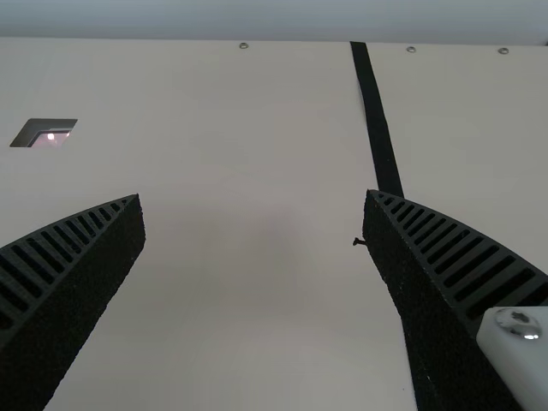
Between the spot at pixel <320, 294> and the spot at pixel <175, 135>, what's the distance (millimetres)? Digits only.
251
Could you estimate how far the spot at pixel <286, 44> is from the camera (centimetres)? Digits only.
52.6
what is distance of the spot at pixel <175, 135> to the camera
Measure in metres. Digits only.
0.399
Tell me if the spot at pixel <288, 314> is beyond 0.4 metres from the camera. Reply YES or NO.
NO
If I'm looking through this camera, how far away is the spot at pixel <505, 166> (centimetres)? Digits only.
36.6
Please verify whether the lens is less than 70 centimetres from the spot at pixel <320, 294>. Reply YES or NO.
YES
